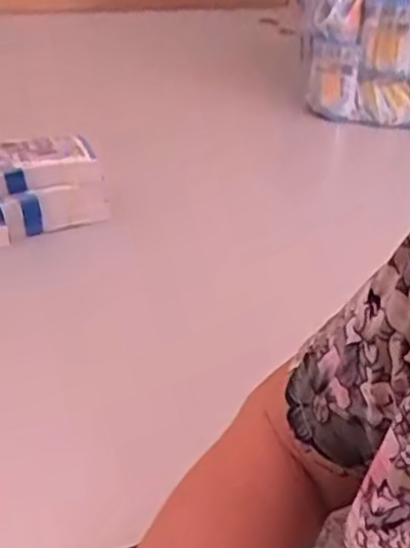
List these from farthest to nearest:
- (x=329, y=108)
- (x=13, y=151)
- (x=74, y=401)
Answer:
(x=329, y=108) → (x=74, y=401) → (x=13, y=151)

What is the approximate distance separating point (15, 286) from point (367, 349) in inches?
19.39

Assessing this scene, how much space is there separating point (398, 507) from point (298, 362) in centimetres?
12.5

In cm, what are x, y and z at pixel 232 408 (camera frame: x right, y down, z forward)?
(3.8, 18.6, 99.7)

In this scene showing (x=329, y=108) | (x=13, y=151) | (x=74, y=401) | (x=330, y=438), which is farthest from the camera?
(x=329, y=108)

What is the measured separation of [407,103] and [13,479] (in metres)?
0.691

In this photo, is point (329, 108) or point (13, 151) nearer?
point (13, 151)

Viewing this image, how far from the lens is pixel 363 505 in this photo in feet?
0.980

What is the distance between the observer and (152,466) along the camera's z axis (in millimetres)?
955

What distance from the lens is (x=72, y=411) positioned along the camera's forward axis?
861 mm

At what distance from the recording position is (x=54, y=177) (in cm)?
70.6

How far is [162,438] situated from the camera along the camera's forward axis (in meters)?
0.954

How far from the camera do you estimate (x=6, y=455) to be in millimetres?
842

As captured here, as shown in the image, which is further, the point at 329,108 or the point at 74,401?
the point at 329,108

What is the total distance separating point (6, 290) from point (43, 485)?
0.283 metres

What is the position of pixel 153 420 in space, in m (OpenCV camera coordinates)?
(-0.066, 0.189, 0.935)

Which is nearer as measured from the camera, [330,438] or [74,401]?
[330,438]

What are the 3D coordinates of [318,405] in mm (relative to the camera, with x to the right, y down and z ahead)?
(53, 61, 335)

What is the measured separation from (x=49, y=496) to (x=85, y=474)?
50 millimetres

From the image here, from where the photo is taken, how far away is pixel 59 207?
2.372 ft

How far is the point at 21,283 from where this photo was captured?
73.7 cm

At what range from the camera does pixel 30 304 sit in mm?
750

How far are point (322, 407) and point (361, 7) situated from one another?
2.322ft
